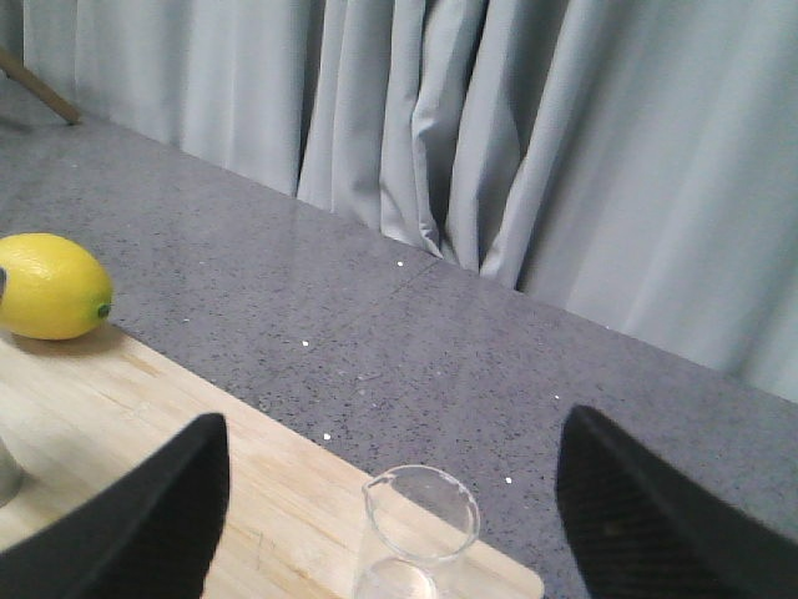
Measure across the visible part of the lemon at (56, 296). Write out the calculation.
Physical span ~ 6.5 cm
Opposite edges: (56, 235), (56, 338)
Apparent span = 338 - 235 = 103 px
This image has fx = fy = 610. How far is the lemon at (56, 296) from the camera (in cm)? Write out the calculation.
Distance from the camera = focal length * physical span / apparent span = 610 * 6.5 / 103 = 38.5 cm
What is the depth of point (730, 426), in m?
0.490
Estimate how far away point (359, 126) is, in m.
0.650
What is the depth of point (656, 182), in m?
0.552
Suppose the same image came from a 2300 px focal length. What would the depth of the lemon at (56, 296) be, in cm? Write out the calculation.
Distance from the camera = focal length * physical span / apparent span = 2300 * 6.5 / 103 = 145.1 cm
